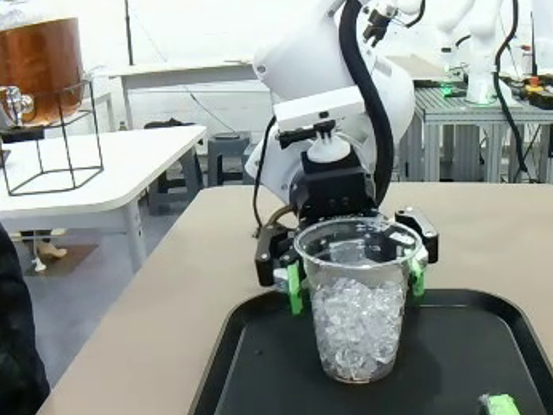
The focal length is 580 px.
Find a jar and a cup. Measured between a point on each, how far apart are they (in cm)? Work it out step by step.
Jar: at (34, 24), depth ≈ 82.6 cm
Cup: at (349, 280), depth ≈ 39.6 cm
Gap in the image plane ≈ 61.3 cm
Depth gap = 82.6 - 39.6 = 43.0 cm
Total distance = √(gap in the image plane² + depth gap²) = √(61.3² + 43.0²) = 74.9 cm
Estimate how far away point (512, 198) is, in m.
0.806
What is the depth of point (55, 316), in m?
2.372
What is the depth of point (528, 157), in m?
2.423
